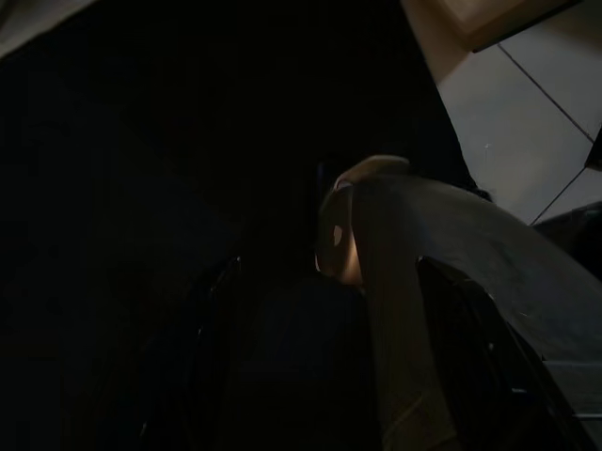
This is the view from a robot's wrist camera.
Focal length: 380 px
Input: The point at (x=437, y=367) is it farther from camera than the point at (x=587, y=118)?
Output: No.
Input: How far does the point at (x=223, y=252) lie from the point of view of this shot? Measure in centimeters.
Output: 53.6
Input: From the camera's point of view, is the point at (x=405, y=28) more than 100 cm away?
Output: No.
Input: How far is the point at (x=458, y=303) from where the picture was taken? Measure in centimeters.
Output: 8.7
